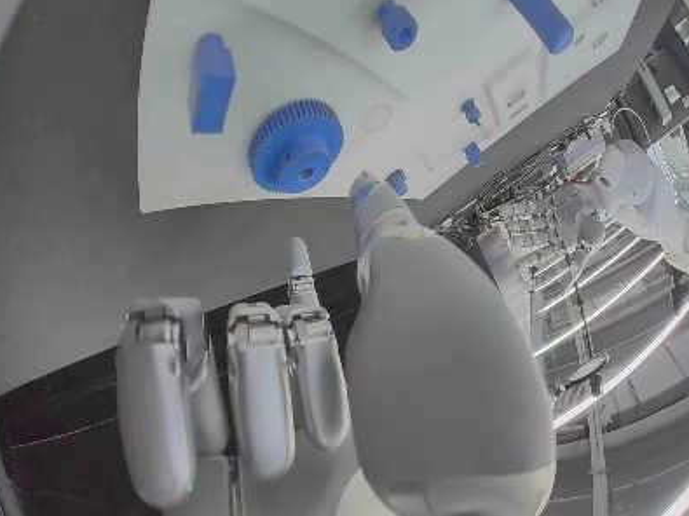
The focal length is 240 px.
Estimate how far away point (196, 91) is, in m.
0.06
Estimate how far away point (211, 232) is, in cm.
18.3
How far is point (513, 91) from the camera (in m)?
0.17
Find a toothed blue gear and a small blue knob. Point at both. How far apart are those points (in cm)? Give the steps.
Toothed blue gear: pixel (293, 149), depth ≈ 12.0 cm
Small blue knob: pixel (398, 27), depth ≈ 6.7 cm
Offset in the image plane ≈ 5.4 cm
Depth offset = 12.0 - 6.7 = 5.3 cm
Distance = √(offset in the image plane² + depth offset²) = √(5.4² + 5.3²) = 7.6 cm
